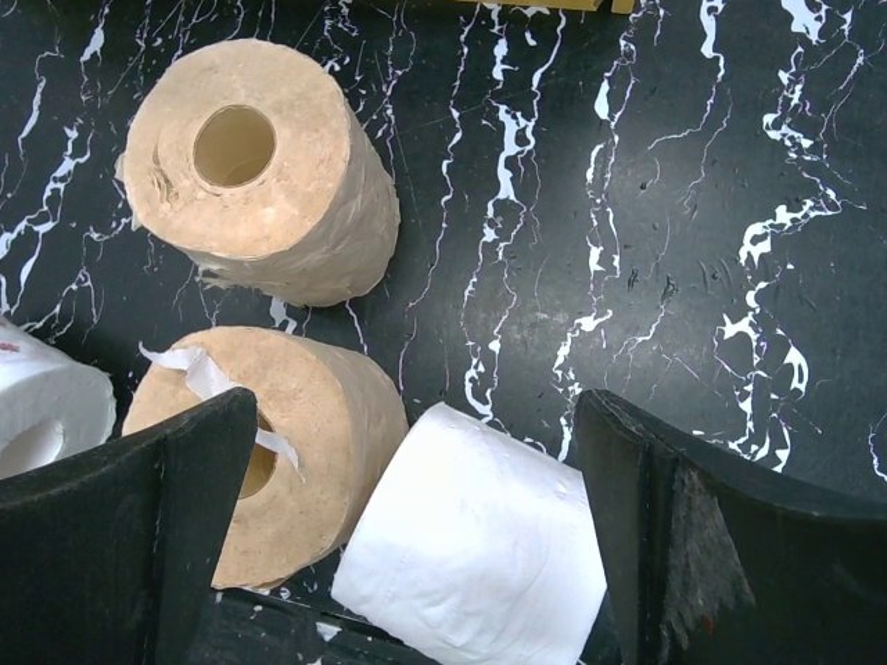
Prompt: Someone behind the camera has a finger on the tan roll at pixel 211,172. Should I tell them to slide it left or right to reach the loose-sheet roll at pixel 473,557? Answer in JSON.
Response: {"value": "right"}

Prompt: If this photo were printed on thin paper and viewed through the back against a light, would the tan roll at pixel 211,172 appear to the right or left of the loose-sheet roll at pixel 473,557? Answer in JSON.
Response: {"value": "right"}

